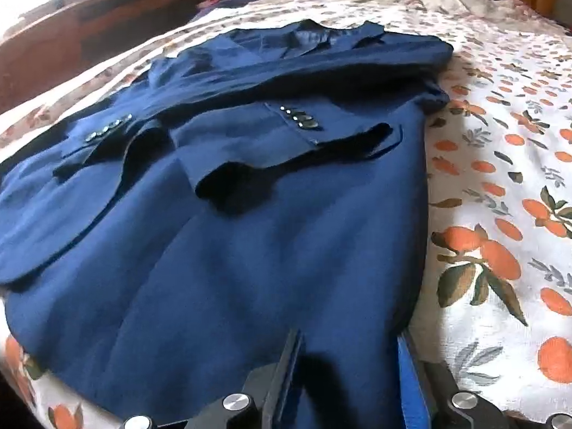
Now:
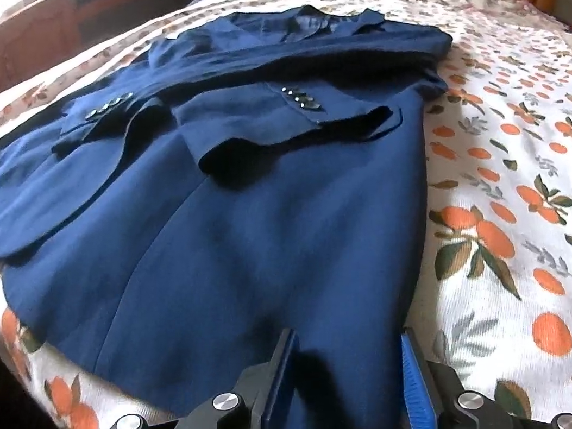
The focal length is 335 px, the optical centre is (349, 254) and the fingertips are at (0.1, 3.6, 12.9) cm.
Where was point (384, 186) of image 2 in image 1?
[385, 205]
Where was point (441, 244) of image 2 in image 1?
[444, 267]
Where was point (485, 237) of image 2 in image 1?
[490, 258]
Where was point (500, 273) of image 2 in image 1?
[505, 297]
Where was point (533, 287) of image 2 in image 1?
[540, 309]
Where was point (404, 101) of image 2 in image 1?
[405, 116]
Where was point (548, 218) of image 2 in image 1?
[555, 232]
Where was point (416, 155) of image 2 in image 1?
[418, 171]
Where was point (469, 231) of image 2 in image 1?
[472, 253]
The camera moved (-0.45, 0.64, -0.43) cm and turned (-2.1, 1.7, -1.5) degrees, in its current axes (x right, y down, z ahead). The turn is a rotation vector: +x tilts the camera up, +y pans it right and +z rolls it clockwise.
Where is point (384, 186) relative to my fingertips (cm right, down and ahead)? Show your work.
In image 1: (385, 205)
Lens distortion: too large to triangulate
Depth ≈ 16.0 cm
Right of the camera = (x - centre x) * depth / focal length = (384 - 349) * 16.0 / 335 = 1.7 cm
Down from the camera = (y - centre y) * depth / focal length = (186 - 254) * 16.0 / 335 = -3.2 cm
From the fingertips = (right, down, depth) - fingertips = (1.7, -3.2, 16.0) - (0.1, 3.6, 12.9) = (1.6, -6.8, 3.1) cm
Between the fingers? no
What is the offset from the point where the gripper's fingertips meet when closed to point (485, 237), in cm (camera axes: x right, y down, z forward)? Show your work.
In image 1: (490, 258)
Lens distortion: too large to triangulate
Depth ≈ 15.2 cm
Right of the camera ≈ 6.6 cm
Down from the camera ≈ -0.8 cm
From the fingertips = (right, down, depth) - fingertips = (6.6, -0.8, 15.2) - (0.1, 3.6, 12.9) = (6.5, -4.4, 2.3) cm
Between the fingers? no
